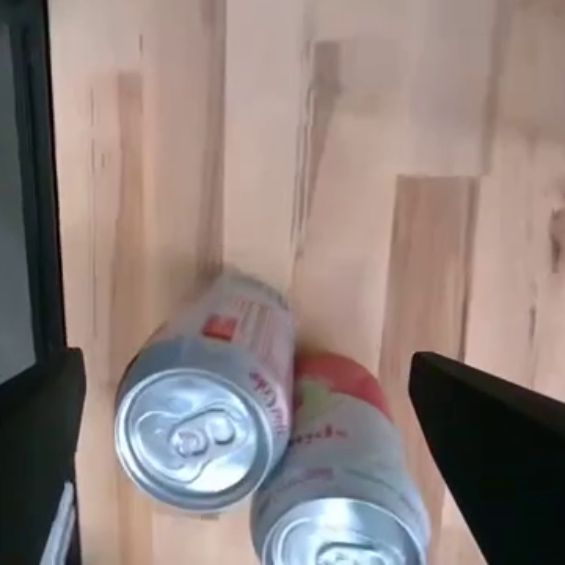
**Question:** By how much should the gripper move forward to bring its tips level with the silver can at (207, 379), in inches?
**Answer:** I'd say 2.1 inches.

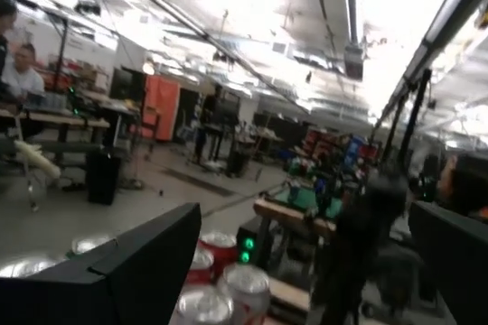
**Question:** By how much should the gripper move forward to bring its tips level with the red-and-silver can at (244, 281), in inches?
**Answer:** I'd say 6.3 inches.

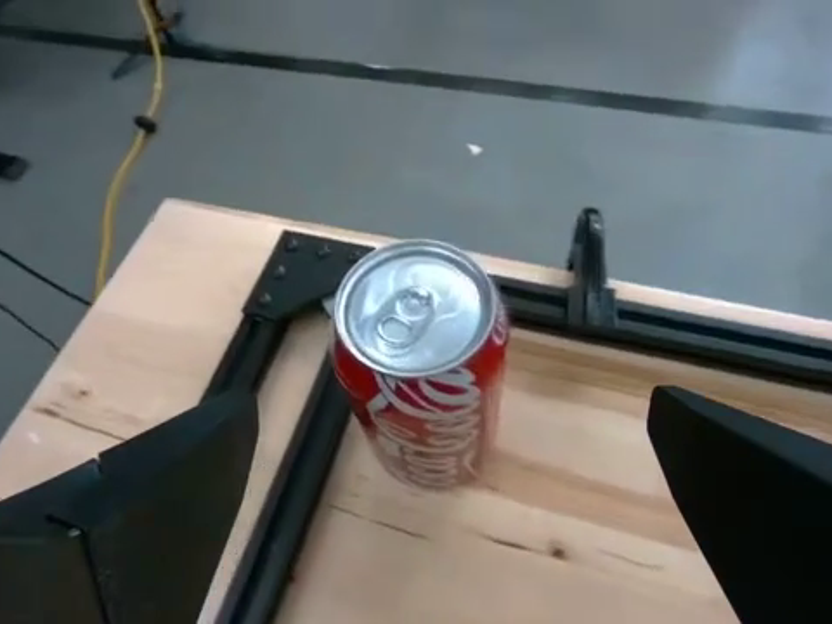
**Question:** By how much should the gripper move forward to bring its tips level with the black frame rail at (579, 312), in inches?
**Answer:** I'd say 7.4 inches.

